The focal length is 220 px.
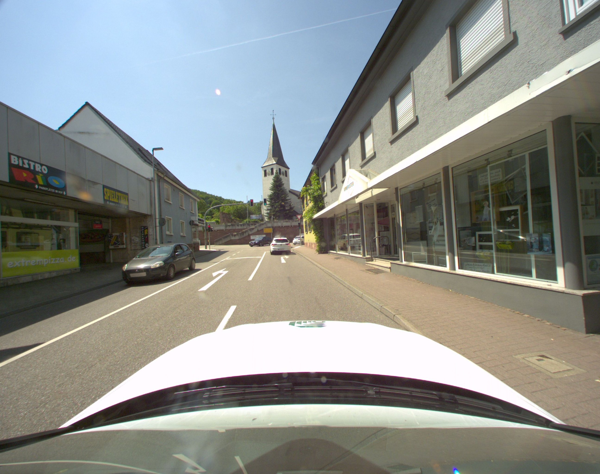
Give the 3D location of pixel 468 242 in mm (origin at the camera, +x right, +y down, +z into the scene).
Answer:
(3826, 160, 5216)

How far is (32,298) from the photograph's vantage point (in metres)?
6.70

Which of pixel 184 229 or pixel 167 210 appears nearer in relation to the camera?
pixel 167 210

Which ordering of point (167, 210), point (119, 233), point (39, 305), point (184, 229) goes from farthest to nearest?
1. point (184, 229)
2. point (167, 210)
3. point (119, 233)
4. point (39, 305)

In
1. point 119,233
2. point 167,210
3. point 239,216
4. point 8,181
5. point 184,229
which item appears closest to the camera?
point 8,181

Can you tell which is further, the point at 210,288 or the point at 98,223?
the point at 98,223

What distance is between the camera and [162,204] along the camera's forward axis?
59.0 ft

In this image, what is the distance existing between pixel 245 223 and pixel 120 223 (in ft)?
146

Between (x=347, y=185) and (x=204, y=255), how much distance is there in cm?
1694

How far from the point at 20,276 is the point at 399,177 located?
46.4ft

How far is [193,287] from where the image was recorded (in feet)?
23.2

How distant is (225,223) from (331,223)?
49.2m

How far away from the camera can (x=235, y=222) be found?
6767cm

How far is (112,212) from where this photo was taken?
13.3 metres

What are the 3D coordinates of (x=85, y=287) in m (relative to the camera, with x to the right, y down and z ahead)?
(-7.91, 1.86, 8.13)

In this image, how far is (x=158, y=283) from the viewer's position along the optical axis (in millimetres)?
8607

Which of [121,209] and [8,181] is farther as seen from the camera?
[121,209]

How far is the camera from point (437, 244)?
6.63 metres

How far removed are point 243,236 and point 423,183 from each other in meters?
49.2

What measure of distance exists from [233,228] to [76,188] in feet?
150

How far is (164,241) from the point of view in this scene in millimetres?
17943

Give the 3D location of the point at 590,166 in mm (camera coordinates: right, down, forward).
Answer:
(4536, -1081, 3557)

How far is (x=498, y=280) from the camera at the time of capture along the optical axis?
13.3 feet
